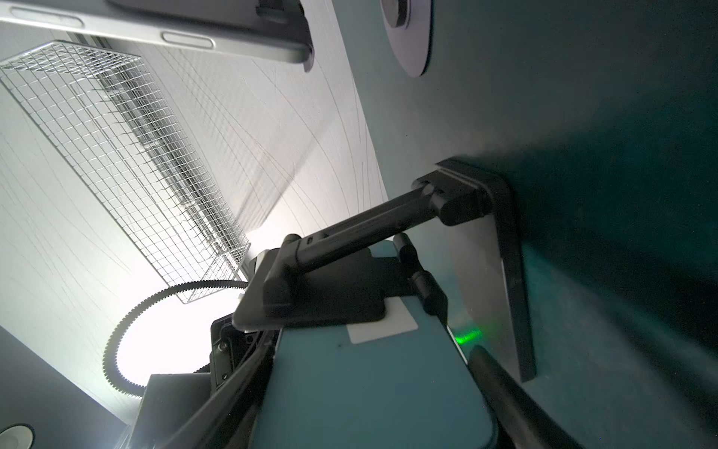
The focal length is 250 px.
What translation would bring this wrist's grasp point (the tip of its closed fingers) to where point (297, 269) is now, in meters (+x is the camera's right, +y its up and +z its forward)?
(-0.035, 0.026, 0.029)

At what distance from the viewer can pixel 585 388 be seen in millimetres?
100

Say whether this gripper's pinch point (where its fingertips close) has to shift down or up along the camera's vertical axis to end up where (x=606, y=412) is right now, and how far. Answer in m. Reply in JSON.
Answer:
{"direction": "down", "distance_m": 0.017}

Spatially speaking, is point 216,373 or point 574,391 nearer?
point 574,391

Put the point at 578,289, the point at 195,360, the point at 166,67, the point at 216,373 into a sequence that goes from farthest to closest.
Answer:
the point at 195,360, the point at 166,67, the point at 216,373, the point at 578,289

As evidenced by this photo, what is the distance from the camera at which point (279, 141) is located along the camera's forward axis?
0.523 m

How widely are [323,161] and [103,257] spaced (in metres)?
0.527

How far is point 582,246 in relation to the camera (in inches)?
3.05

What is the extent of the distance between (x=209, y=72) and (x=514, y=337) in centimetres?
58.4

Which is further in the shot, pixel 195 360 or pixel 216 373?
pixel 195 360

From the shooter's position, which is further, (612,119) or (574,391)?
(574,391)

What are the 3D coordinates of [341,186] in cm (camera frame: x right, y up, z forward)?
(-7.0, 6.5, 58.0)

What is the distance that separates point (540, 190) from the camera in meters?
0.088

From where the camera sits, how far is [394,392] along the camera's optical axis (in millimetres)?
81

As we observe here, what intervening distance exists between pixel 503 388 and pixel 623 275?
0.044 m

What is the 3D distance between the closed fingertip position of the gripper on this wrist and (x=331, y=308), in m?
0.026

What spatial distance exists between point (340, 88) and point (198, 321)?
2.121 ft

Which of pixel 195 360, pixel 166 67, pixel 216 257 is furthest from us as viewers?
pixel 195 360

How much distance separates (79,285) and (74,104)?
14.95 inches

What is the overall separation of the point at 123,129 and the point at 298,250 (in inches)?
22.54

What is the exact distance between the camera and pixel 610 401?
0.288ft

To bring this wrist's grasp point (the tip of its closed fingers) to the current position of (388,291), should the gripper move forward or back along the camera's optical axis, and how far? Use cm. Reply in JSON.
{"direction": "forward", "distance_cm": 3.1}

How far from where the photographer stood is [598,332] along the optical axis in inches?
3.25

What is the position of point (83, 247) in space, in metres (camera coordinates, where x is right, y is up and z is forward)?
(-0.621, -0.063, 0.540)

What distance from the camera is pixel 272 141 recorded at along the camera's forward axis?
520 mm

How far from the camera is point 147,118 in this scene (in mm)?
459

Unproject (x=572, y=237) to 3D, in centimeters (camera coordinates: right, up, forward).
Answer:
(6.4, -0.6, 8.0)
